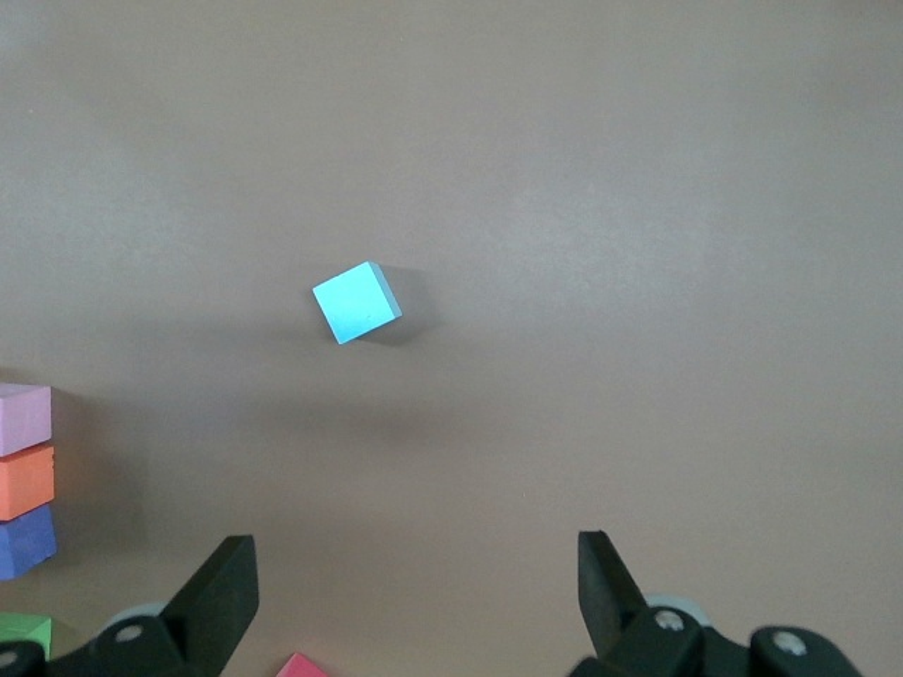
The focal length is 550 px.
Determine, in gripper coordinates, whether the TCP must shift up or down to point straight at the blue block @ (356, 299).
Up.

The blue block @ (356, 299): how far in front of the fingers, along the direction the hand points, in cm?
35.2 cm.

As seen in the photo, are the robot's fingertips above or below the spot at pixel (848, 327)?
Below.

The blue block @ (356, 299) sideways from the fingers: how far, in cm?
Left 7.7 cm.

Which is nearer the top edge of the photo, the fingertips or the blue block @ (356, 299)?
The blue block @ (356, 299).

